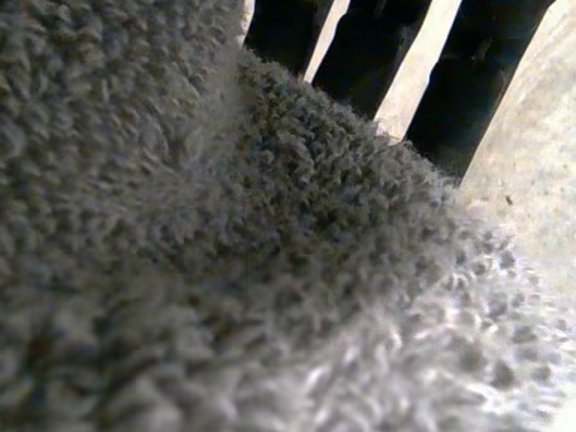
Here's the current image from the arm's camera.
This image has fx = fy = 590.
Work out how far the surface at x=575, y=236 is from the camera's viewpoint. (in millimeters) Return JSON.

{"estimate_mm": 625}

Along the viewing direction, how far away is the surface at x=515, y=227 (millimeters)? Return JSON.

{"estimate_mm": 645}

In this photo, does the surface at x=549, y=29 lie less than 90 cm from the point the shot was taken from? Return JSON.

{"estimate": true}

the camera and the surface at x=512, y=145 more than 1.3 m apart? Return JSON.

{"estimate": false}

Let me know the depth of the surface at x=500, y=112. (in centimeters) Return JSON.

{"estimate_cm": 67.6}

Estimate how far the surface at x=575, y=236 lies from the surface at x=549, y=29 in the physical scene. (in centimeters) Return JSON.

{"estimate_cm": 23.2}

